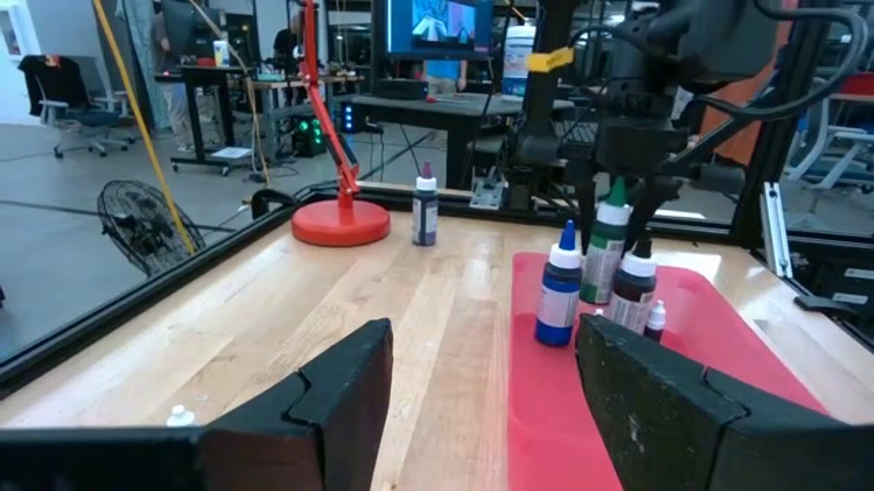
fingertip-to-white cap near (657, 321) distance (mm):
372
end effector approach distance the blue bottle near (563, 272) (mm):
281
lateral correction for the blue bottle near (563, 272):
right
